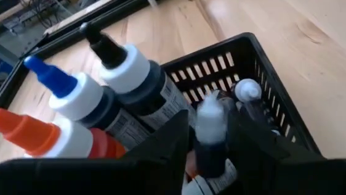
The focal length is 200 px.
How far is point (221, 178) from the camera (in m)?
0.128
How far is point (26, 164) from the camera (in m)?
0.035
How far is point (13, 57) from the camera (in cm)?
215.5
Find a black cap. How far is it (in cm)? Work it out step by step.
Pixel: (103, 43)
Endpoints: (93, 50), (110, 37)
Size in pixels = √((110 − 93)² + (50 − 37)²) = 21 px
Actual size ≈ 1.1 cm
Depth = focal length × actual size ÷ size in pixels = 200 × 1.1 ÷ 21 = 10.5 cm
